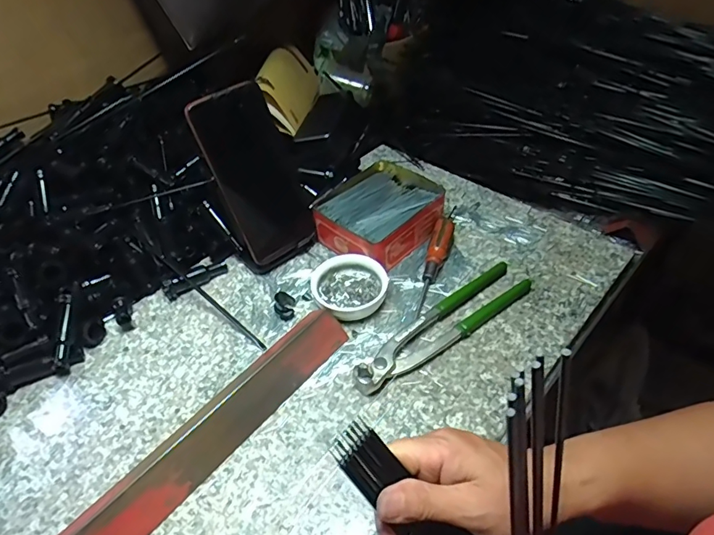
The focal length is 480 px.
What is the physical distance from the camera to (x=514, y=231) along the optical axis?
0.547m

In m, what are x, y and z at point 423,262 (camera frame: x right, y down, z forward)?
(0.072, -0.005, 0.521)

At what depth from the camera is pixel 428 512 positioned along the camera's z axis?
27.8cm

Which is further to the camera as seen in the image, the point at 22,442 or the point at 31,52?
the point at 31,52

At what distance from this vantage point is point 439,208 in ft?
1.799

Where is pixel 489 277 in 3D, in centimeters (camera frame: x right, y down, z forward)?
(13.5, 1.0, 49.2)

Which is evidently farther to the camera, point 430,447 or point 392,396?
point 392,396

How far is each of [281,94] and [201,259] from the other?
23.6 centimetres

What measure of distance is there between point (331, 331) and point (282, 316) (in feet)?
0.179

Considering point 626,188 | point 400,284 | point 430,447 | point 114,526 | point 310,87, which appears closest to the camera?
point 430,447

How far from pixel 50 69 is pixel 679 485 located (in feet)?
2.377

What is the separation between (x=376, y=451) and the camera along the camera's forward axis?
0.946 ft

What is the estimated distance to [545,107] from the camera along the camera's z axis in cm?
61.7

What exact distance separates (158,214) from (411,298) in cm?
28.8

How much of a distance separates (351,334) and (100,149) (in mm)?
350

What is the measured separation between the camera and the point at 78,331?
0.447 meters

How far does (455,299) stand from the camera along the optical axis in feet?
1.552

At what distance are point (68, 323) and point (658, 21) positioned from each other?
2.537 feet

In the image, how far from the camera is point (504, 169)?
63.7 cm

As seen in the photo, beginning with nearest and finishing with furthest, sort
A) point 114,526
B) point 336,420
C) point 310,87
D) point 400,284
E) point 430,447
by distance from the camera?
point 430,447 < point 114,526 < point 336,420 < point 400,284 < point 310,87

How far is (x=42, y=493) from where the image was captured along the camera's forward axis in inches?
14.32

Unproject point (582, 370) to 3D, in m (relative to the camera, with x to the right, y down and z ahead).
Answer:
(0.411, 0.187, 0.873)

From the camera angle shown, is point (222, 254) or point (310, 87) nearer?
point (222, 254)
